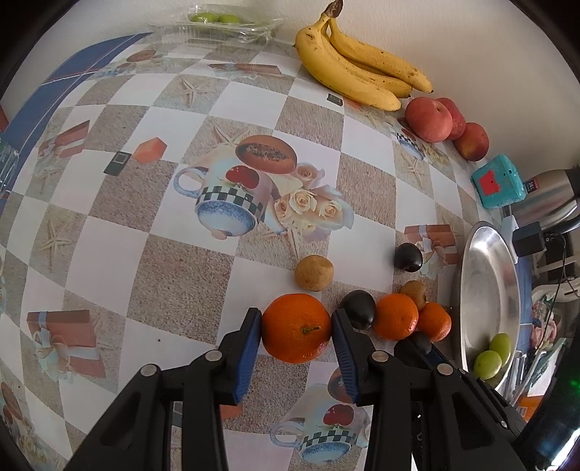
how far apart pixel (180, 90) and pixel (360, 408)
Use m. Straight line: 0.347 m.
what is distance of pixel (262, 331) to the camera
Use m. Close to 0.113 m.
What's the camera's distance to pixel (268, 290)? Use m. Somewhere near 0.150 m.
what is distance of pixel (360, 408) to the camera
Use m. Roughly 0.145 m.
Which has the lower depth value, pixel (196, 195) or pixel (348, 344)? Looks like pixel (348, 344).
